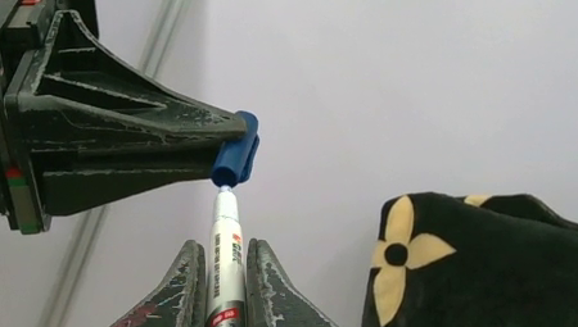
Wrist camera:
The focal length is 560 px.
> i need the depth for the surface at (406, 46)
No need to be exact. Don't use digits.
Eighty-four centimetres.
> Where along the depth axis is the surface at (87, 228), counting from the camera? No need to be exact. Don't use digits.
Ninety-four centimetres.
> Depth to the surface at (306, 184), please. No need to be exact. Don't use digits.
Eighty-five centimetres.
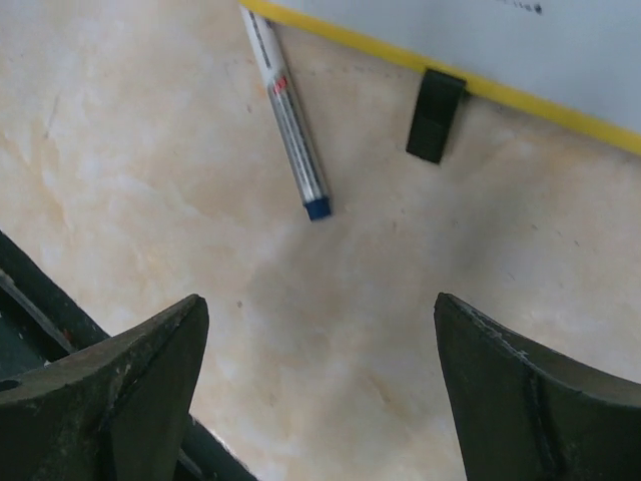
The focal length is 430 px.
> i need the depth for the surface at (617, 298)
No need to be exact. Don't use digits.
Fifteen centimetres.
> Where along the depth axis is the surface at (207, 190), counting from the camera? No need to be exact. Don't use digits.
Eighteen centimetres.
> Depth to the surface at (27, 305), please. No need to be exact. Don't use digits.
Twenty-one centimetres.
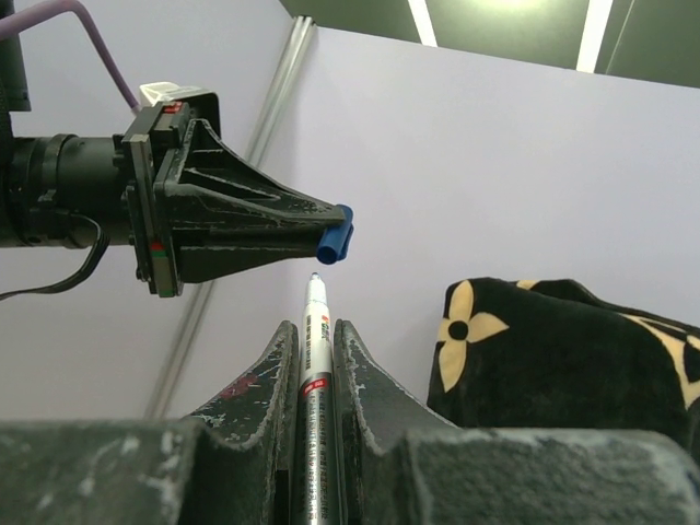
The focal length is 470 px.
> i need the depth for the surface at (265, 221)
No need to be exact. Don't use digits.
Twenty-two centimetres.
> Where along the depth axis is the surface at (152, 107), counting from the camera? No need to be exact. Don't use digits.
Twenty-six centimetres.
> Depth to the surface at (590, 209), please. No need to be exact. Don't use digits.
Seventy-seven centimetres.
